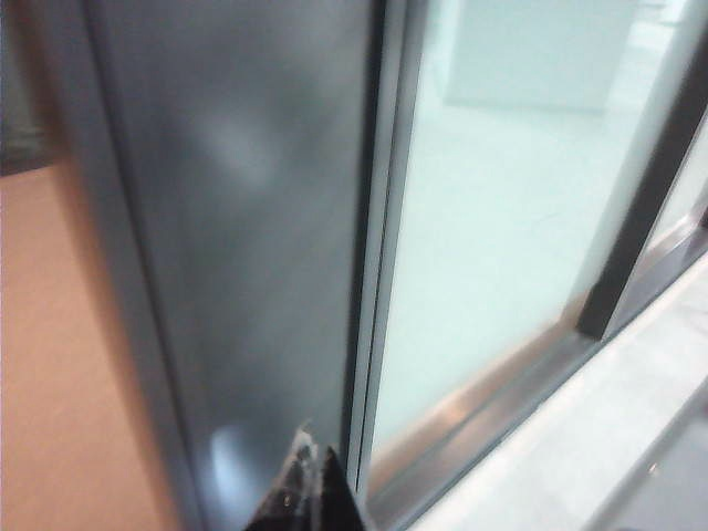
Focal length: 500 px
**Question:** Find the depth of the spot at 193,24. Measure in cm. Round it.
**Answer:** 33 cm.

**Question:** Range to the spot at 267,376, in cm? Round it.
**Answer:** 55 cm.

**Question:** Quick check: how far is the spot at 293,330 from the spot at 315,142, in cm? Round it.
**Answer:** 21 cm.

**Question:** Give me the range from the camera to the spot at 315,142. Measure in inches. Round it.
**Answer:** 18 in.

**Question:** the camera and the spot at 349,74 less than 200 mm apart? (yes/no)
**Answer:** No.

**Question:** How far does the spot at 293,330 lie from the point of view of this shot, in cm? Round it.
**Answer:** 55 cm.

